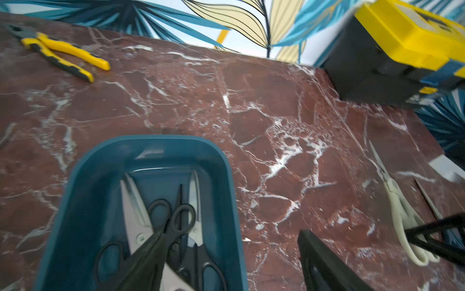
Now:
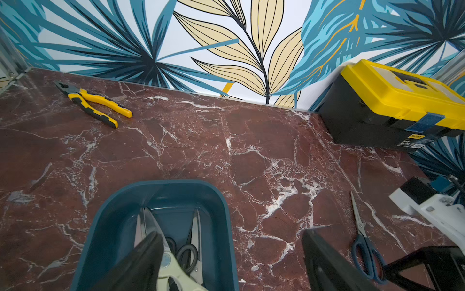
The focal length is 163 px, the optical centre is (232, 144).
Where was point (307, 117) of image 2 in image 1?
[312, 72]
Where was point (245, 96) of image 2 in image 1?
[243, 48]
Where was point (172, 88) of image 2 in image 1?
[156, 37]
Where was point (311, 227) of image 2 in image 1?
[316, 185]
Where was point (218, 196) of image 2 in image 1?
[218, 154]
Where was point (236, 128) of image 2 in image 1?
[234, 84]
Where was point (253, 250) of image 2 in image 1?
[257, 210]
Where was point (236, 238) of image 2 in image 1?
[239, 199]
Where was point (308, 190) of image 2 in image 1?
[313, 149]
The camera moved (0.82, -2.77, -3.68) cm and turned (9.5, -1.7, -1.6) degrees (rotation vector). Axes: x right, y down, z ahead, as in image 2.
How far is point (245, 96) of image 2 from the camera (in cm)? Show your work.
Match in image 1: (243, 48)
Lens distortion: small, but non-square pixels can throw off triangulation
Estimated depth ≈ 53.4 cm
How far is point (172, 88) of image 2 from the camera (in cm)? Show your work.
Match in image 1: (156, 37)
Lens distortion: small, but non-square pixels can throw off triangulation
Estimated depth ≈ 48.2 cm
